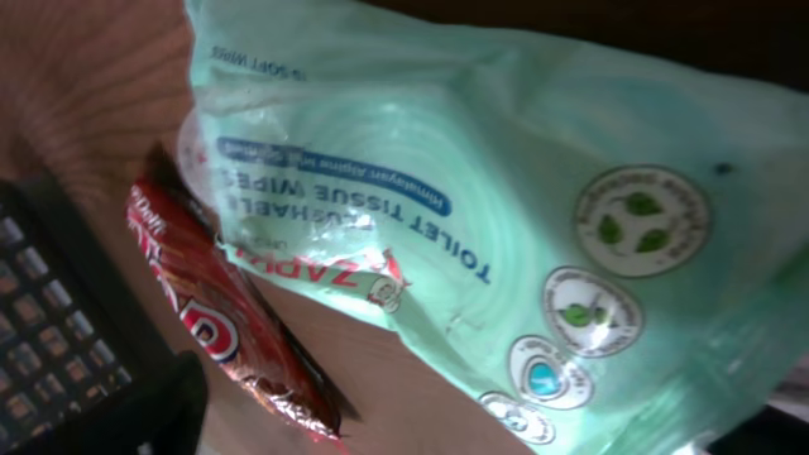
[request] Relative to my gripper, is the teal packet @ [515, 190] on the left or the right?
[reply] Right.
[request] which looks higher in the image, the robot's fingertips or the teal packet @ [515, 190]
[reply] The teal packet @ [515, 190].
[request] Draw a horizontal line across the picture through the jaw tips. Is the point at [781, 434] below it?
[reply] Yes.
